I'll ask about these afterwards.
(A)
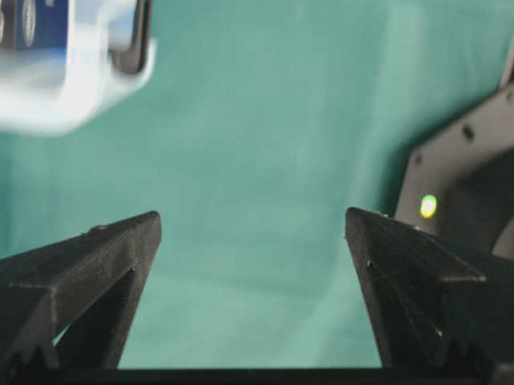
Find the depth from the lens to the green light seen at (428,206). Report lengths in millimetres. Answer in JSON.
{"value_mm": 399}
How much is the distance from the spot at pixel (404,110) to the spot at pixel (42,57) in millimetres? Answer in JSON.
{"value_mm": 257}
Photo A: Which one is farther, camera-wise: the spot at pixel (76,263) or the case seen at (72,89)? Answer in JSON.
{"value": "case seen at (72,89)"}
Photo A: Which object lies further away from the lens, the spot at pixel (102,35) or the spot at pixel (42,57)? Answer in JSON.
{"value": "spot at pixel (42,57)"}
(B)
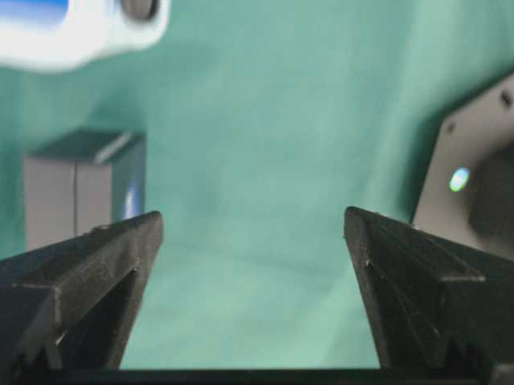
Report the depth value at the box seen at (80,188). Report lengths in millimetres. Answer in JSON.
{"value_mm": 308}
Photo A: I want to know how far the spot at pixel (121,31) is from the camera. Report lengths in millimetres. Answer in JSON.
{"value_mm": 275}
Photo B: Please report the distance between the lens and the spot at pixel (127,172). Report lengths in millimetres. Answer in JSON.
{"value_mm": 344}
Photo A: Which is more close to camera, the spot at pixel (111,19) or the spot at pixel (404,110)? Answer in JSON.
{"value": "spot at pixel (111,19)"}
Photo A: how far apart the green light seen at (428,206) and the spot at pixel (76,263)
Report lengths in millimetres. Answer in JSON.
{"value_mm": 339}
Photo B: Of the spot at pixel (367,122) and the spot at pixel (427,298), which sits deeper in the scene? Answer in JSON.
{"value": "spot at pixel (367,122)"}
